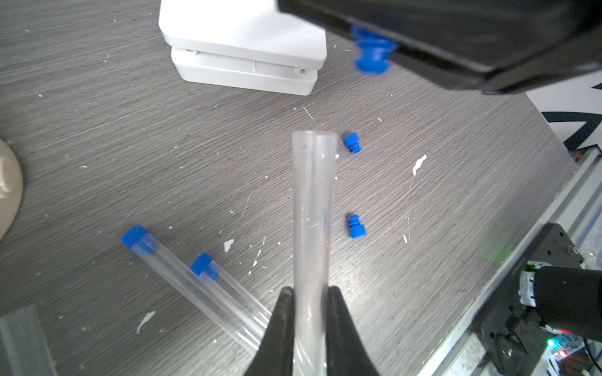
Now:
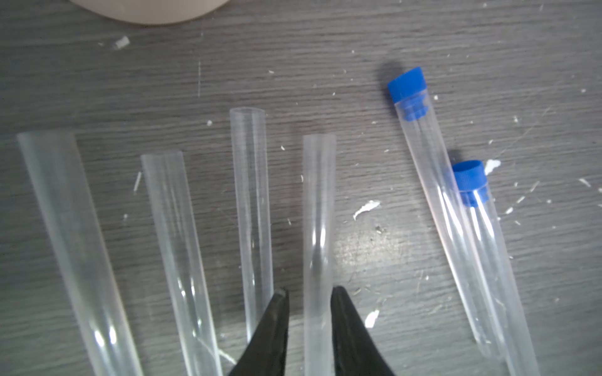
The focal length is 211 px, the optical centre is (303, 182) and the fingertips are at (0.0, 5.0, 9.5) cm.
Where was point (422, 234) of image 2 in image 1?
[196, 314]
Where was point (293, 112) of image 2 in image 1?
[63, 289]
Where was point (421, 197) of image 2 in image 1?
[181, 293]
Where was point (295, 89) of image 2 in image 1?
[61, 274]
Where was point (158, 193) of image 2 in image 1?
out of view
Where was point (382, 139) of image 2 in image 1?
[140, 270]
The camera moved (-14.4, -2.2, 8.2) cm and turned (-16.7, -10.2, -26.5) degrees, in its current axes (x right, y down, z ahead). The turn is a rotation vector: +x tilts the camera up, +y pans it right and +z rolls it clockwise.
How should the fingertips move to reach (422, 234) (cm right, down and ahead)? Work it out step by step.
In image 1: (196, 314)
Lens distortion: small
Without the rotation = (196, 314) rotated by (16.7, 10.2, 26.5) degrees = (220, 193)
Disparity in x = 220 − 422 = -202 px
Pixels from centre = 220 − 303 = -83 px
Depth = (focal length × move right − pixels from centre × move ahead) ÷ disparity = (211 × (-14.4) − (-83) × 8.2) ÷ (-202) = (-3038.4 − (-680.6)) ÷ (-202) = -2357.8 ÷ (-202) = 11.7 cm
Right of the camera ≈ 6.6 cm
Down from the camera ≈ 2.7 cm
From the fingertips = (right, down, depth) − fingertips = (6.6, 2.7, 11.7) − (0.0, 5.0, 9.5) = (6.6, -2.3, 2.2) cm
Between the fingers? no
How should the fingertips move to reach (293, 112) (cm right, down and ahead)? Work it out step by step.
In image 1: (63, 289)
Lens distortion: small
Without the rotation = (63, 289) rotated by (16.7, 10.2, 26.5) degrees = (134, 125)
Disparity in x = 134 − 293 = -159 px
Pixels from centre = 134 − 303 = -169 px
Depth = (focal length × move right − pixels from centre × move ahead) ÷ disparity = (211 × (-14.4) − (-169) × 8.2) ÷ (-159) = (-3038.4 − (-1385.8)) ÷ (-159) = -1652.6 ÷ (-159) = 10.4 cm
Right of the camera ≈ -0.5 cm
Down from the camera ≈ -3.3 cm
From the fingertips = (right, down, depth) − fingertips = (-0.5, -3.3, 10.4) − (0.0, 5.0, 9.5) = (-0.5, -8.3, 0.9) cm
Between the fingers? no
